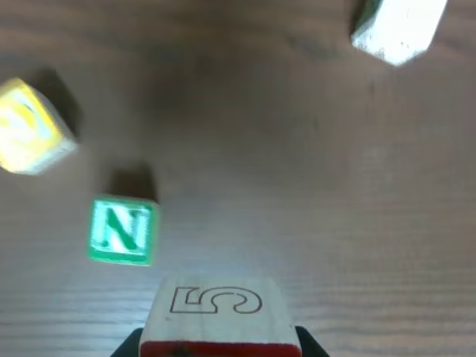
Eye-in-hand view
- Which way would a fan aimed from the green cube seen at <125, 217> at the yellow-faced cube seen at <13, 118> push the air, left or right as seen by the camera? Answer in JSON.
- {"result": "left"}
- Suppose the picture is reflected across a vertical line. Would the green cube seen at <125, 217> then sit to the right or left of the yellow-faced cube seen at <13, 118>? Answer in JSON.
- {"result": "left"}
